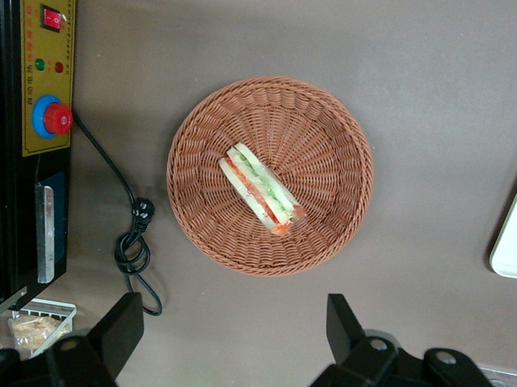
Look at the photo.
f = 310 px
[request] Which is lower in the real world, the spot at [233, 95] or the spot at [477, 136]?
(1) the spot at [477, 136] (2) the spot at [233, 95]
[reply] (1)
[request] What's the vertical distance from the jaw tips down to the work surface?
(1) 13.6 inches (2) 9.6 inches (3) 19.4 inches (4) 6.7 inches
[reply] (1)
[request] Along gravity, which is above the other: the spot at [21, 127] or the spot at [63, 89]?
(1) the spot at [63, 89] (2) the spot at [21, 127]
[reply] (2)
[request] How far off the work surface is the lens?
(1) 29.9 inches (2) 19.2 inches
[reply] (2)
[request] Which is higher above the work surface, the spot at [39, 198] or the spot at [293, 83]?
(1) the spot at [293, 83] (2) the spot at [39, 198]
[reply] (2)
